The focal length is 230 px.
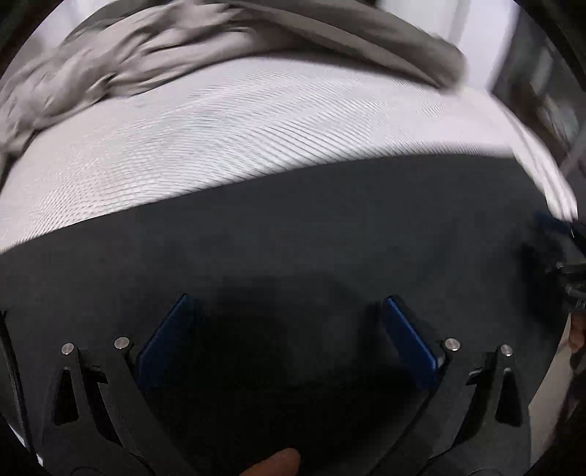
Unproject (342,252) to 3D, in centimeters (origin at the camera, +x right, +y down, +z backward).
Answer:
(3.9, 1.1, -16.2)

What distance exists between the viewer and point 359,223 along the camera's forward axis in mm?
175

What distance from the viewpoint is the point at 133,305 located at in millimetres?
132

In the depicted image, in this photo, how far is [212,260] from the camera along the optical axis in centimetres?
15.5

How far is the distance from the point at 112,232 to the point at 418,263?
0.268 metres

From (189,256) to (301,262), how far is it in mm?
82

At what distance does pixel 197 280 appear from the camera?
146mm

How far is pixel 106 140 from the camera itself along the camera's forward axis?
0.249 m

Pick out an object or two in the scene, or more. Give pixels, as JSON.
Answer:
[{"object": "dark charcoal fabric pants", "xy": [293, 227]}, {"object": "white ribbed bed cover", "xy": [220, 147]}]

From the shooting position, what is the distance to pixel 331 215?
0.179 metres

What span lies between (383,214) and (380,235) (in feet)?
0.075

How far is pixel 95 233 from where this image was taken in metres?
0.163

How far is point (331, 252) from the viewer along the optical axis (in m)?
0.161

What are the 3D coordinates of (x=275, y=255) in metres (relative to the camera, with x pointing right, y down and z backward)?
(-0.009, 0.012, -0.159)
